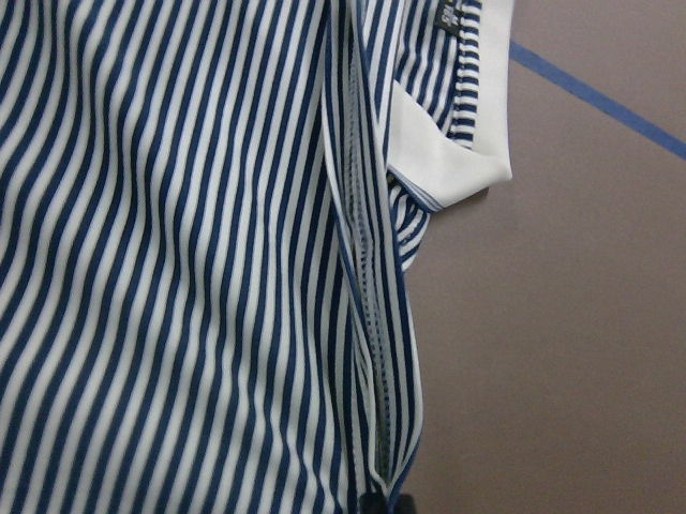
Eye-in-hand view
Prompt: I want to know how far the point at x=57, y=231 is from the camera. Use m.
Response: roughly 0.165 metres

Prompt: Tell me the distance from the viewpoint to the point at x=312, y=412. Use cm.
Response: roughly 18.0 centimetres

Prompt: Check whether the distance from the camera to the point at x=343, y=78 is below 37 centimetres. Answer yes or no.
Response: yes

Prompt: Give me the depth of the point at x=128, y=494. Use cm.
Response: roughly 16.2 centimetres

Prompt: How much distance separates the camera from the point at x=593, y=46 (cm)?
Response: roughly 26.8 centimetres

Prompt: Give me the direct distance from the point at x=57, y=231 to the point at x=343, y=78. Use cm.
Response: roughly 12.0 centimetres

